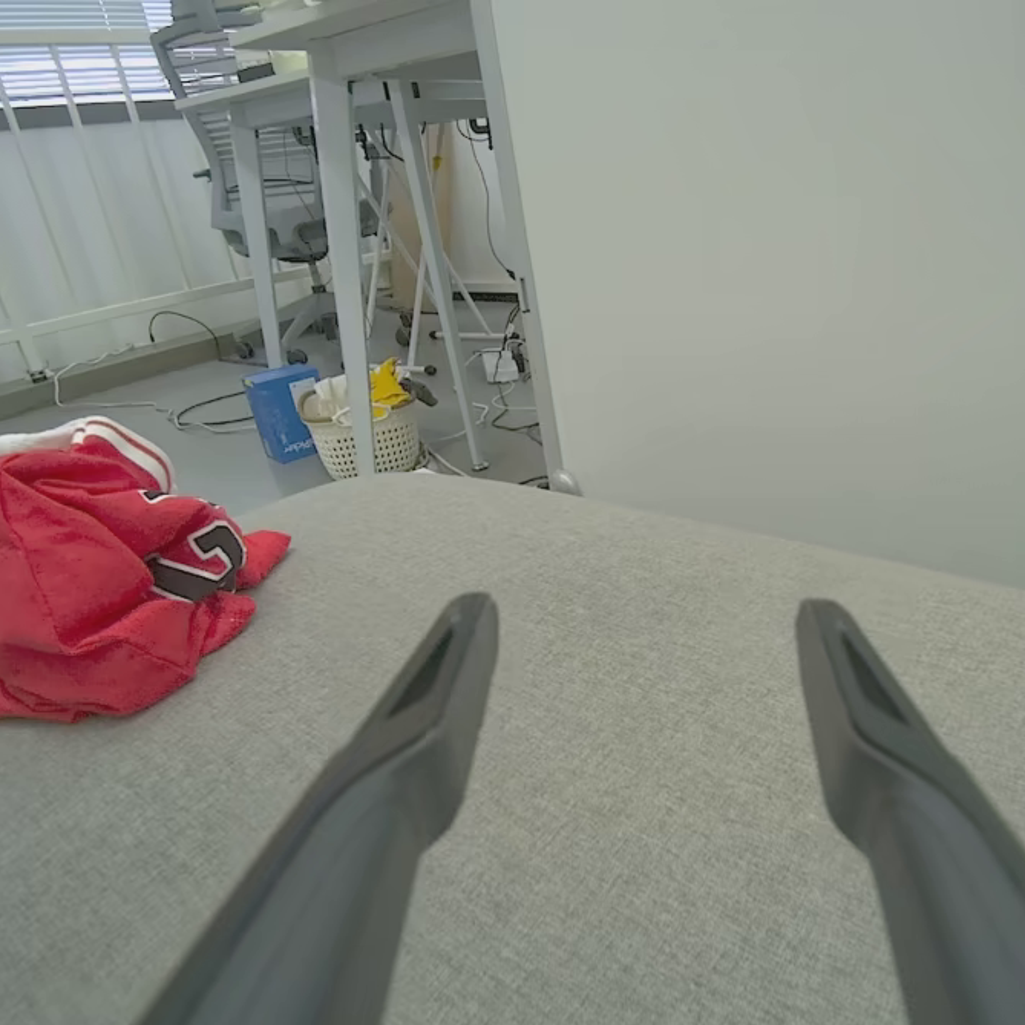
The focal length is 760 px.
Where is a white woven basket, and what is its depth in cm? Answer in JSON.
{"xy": [325, 426], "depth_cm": 157.9}
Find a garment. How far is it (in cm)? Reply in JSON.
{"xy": [66, 602], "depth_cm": 30.1}
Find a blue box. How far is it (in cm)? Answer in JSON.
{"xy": [271, 385], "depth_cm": 169.7}
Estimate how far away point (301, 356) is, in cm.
257.2
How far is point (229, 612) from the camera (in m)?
0.373
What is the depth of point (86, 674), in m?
0.310
